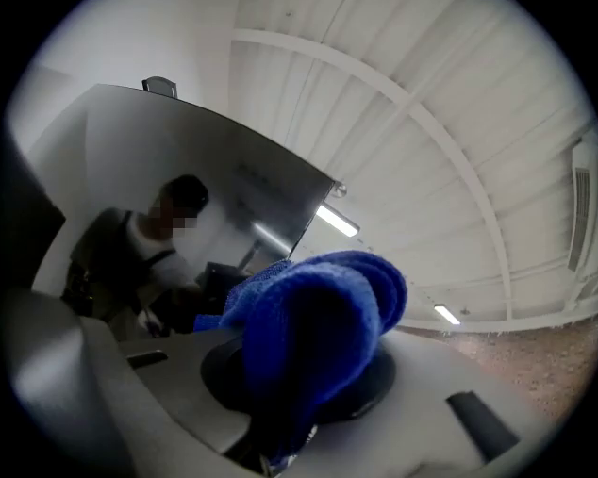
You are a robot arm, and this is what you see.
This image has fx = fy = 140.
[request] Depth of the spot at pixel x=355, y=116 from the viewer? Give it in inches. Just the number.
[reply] 35
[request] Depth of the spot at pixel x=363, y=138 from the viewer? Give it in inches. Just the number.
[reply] 39
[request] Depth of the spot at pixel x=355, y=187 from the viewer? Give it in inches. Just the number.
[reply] 57
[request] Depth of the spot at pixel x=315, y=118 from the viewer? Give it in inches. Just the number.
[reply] 41
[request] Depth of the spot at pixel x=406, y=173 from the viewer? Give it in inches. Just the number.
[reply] 40
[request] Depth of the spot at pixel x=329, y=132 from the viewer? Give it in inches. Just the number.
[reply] 43
